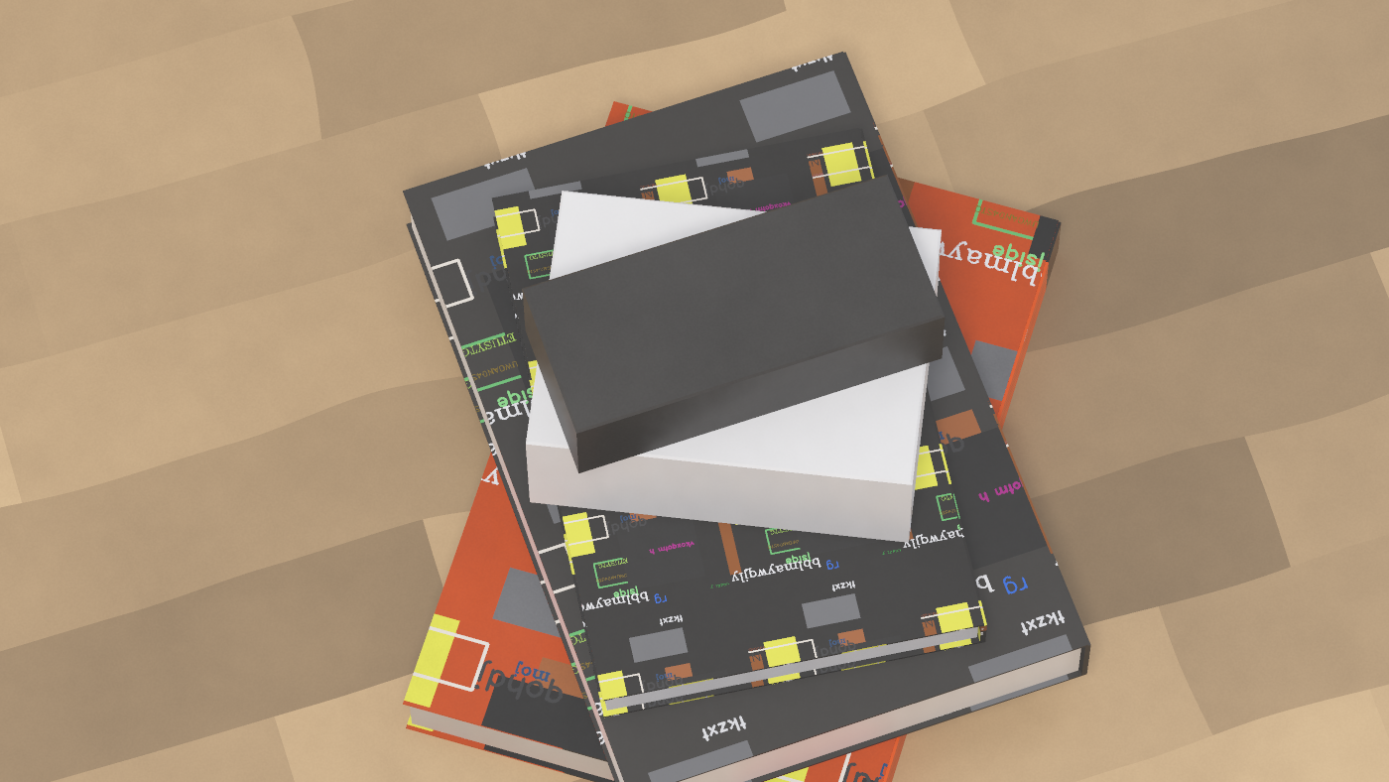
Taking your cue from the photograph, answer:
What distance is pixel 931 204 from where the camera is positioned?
87.57 inches

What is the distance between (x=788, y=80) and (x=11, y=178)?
28.6 centimetres

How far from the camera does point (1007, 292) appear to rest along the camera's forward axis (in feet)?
7.249

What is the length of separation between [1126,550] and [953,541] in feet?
0.313

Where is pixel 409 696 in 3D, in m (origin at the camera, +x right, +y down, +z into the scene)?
(-0.098, 0.105, 2.145)

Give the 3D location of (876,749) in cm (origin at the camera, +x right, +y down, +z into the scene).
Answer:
(6.3, 12.3, 213.6)

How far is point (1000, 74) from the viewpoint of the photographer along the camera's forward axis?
2.273 metres

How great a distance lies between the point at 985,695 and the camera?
7.011 feet

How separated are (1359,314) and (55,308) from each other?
46.8 cm

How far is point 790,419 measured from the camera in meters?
2.087

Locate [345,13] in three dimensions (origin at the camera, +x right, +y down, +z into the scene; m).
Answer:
(-0.128, -0.139, 2.285)

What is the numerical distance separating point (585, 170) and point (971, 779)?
0.839 feet

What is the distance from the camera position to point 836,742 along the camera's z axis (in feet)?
6.981

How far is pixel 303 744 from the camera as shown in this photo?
216.3cm

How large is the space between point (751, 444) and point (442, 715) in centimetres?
15.3

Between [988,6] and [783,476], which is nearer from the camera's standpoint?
[783,476]

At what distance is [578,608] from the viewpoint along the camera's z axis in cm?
212.9

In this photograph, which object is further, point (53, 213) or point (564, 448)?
point (53, 213)

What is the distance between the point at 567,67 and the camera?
227.5 cm

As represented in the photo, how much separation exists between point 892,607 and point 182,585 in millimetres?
259
